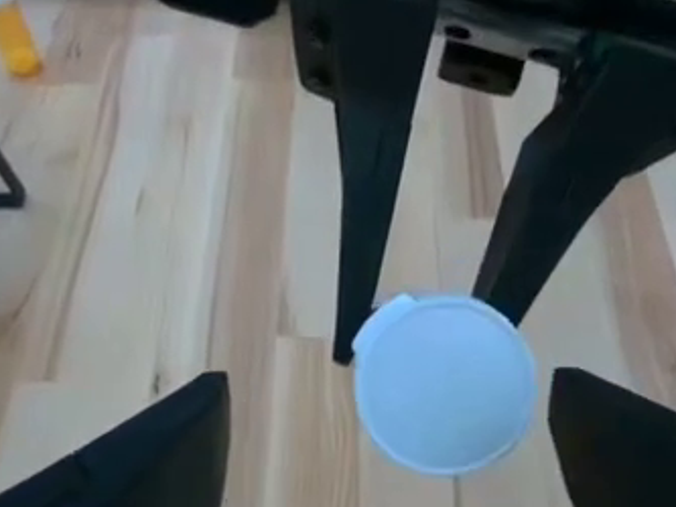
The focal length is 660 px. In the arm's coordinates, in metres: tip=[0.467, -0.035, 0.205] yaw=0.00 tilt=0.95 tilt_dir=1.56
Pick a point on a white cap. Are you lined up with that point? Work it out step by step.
White cap: at (445, 382)
Spot straight below the gripper: (390, 400)
Error right in the image ≈ 0.006 m
Error up in the image ≈ -0.005 m (as if seen from straight overhead; perspective puts the point's pixel above the landing spot)
Image right, in the arm's axes = (cos(yaw), sin(yaw)) = (cos(0.00), sin(0.00)) = (1.000, 0.000)
Image up, in the arm's axes = (-sin(yaw), cos(yaw)) = (0.000, 1.000)
Move = error right × image right + error up × image up = 0.006 × (1.000, 0.000) + (-0.005) × (0.000, 1.000) = (0.006, -0.005) m
New position = tip + move = (0.467, -0.035) + (0.006, -0.005) = (0.473, -0.040) m
Distance to move = √(0.006² + (-0.005)²) = 0.008 m
Lined up (within 0.02 m)? 0.008 < 0.02, so yes
